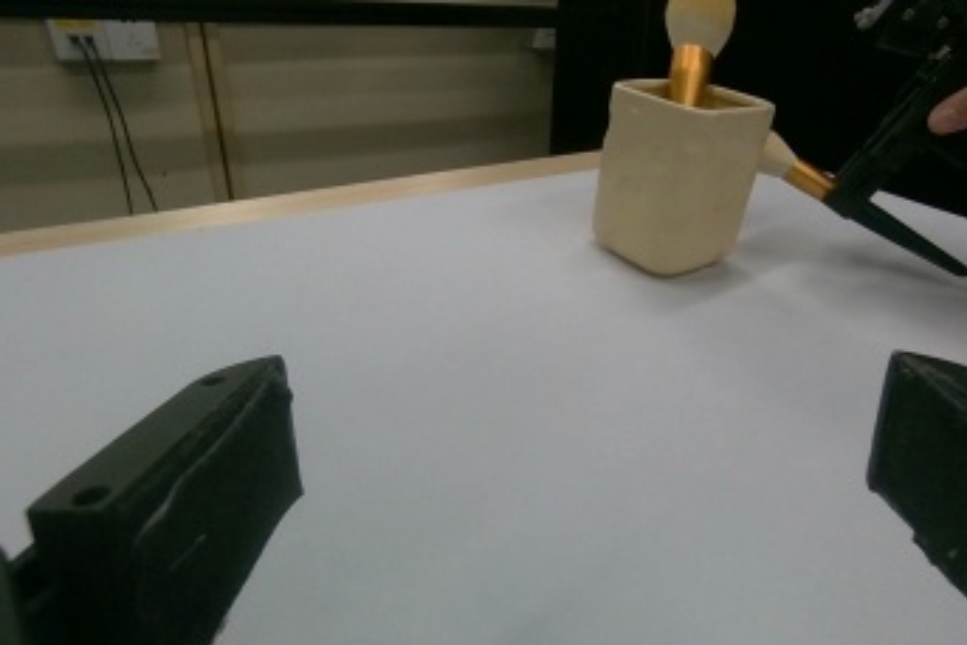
what is distance between the gold ferrule located at (689, 60) and the cream square cup located at (680, 153)
I need it in millimetres. Number only.
71
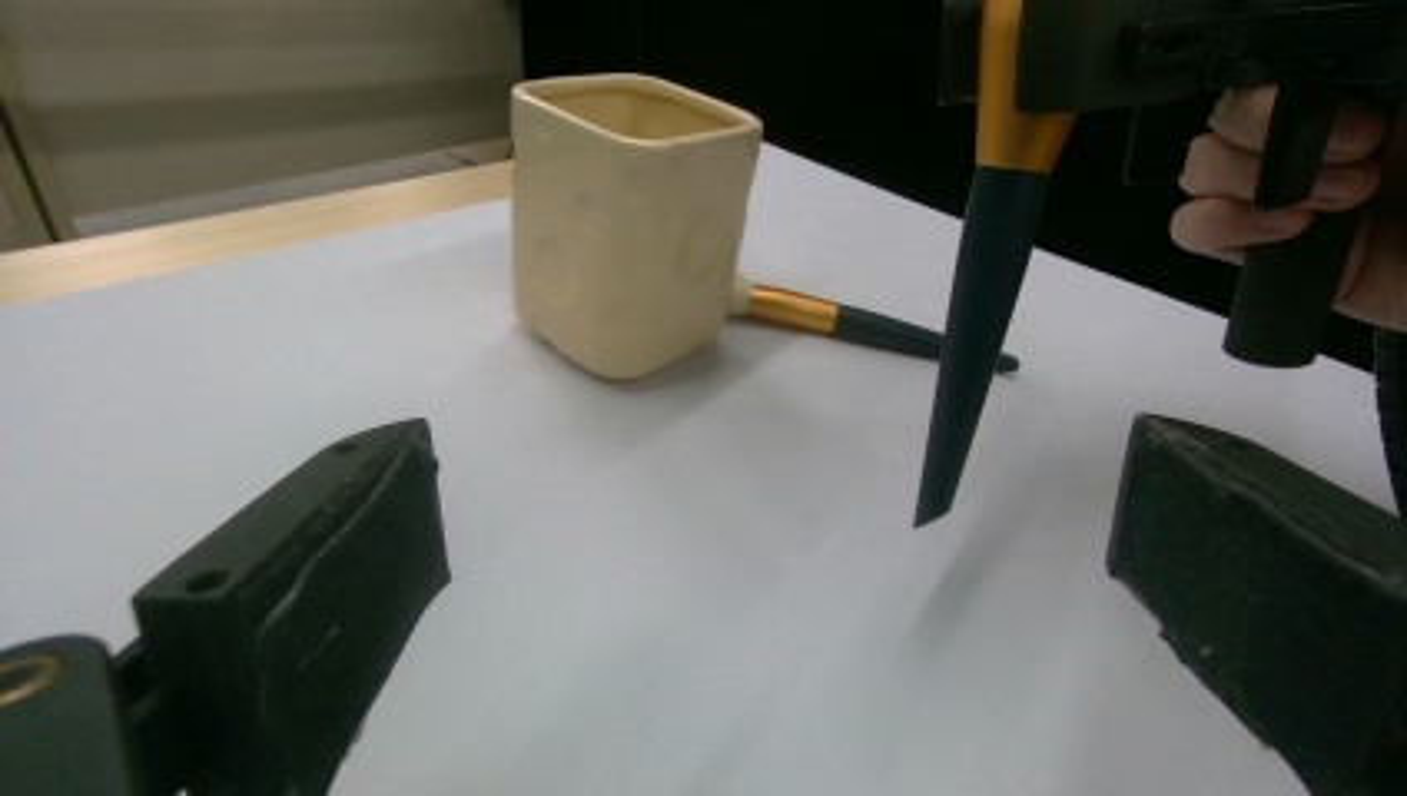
what is distance between the gold ferrule located at (1017, 137) and the cup located at (632, 147)
I need it in millimetres. Number only.
137
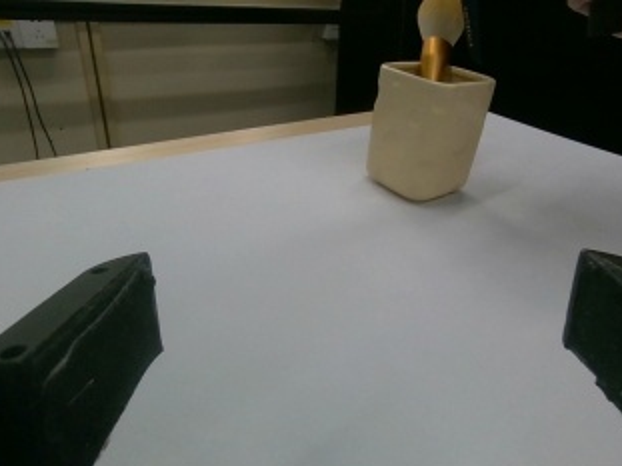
what is distance between the gold ferrule located at (437, 47) and the cream square cup located at (431, 113)
I need it in millimetres. Number only.
68
